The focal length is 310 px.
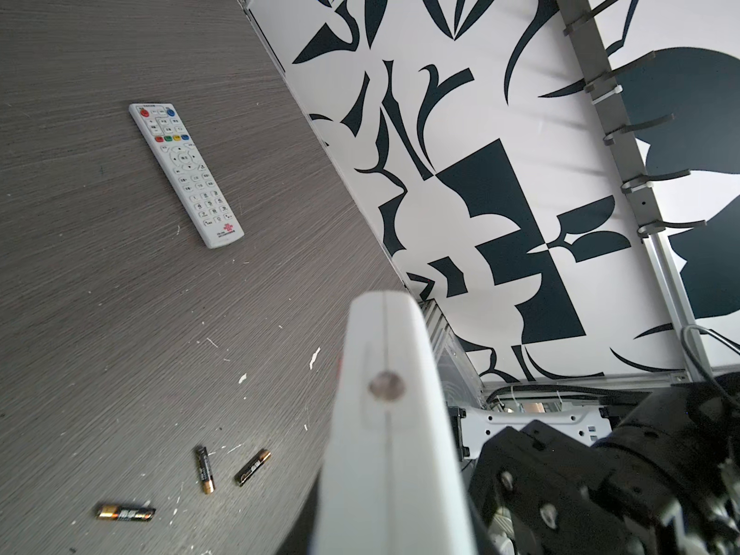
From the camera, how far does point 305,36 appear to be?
0.597 metres

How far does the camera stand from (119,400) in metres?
0.322

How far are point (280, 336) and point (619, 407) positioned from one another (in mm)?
469

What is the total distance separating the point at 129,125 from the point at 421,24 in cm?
45.0

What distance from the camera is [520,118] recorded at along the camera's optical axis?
19.58 inches

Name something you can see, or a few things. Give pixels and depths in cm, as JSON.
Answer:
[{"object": "white remote control", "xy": [187, 176], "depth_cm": 39.8}]

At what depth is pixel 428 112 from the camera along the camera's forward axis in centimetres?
55.9

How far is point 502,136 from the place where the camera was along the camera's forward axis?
52.2cm

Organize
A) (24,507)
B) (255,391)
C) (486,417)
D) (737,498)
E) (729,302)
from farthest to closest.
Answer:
(729,302)
(486,417)
(255,391)
(24,507)
(737,498)

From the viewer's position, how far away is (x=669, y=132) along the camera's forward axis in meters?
0.420

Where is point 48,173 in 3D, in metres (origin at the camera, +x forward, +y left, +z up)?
(0.323, 0.321, 0.098)

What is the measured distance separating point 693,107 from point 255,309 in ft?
2.156

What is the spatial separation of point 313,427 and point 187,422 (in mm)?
170

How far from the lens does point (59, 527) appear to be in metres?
0.278

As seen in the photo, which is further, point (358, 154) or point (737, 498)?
point (358, 154)

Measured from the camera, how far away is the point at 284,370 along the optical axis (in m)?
0.453

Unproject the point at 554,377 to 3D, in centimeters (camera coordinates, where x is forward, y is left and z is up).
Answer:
(72.9, -44.1, -22.2)

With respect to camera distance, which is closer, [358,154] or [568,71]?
[568,71]
